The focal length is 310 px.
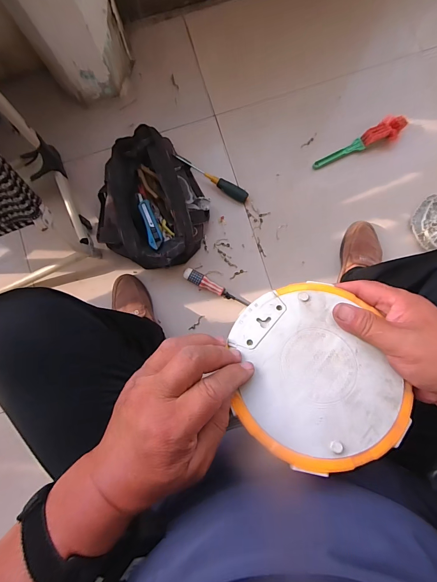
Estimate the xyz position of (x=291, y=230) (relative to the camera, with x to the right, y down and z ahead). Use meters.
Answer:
(0.191, -0.159, 0.811)

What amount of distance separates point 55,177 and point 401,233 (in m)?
0.879

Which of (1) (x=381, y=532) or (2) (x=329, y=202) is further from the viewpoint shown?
(2) (x=329, y=202)

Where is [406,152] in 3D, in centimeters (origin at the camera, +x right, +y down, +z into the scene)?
(49.1, -36.3, 80.7)

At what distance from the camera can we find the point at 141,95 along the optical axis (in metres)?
0.830

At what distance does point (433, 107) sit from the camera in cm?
84.1

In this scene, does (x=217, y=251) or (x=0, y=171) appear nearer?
(x=0, y=171)

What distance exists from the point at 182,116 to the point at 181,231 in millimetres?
338

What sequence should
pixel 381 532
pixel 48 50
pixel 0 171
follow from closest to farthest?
pixel 381 532, pixel 0 171, pixel 48 50

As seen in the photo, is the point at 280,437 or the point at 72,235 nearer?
the point at 280,437

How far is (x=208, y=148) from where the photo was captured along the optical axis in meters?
0.813

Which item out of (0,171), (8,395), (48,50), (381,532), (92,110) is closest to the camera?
(381,532)

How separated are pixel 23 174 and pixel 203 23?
0.630 m

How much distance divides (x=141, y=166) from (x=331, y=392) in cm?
72.8

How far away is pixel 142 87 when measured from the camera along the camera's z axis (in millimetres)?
828

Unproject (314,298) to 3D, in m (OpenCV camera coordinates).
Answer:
(0.090, 0.007, 0.289)

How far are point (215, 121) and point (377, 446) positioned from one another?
827mm

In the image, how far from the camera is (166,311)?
31.65 inches

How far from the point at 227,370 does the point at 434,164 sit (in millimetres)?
903

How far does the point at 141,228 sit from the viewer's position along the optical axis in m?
0.746

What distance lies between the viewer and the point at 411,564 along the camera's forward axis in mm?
206

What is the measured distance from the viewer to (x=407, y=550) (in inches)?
8.47

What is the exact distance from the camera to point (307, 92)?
0.818 metres
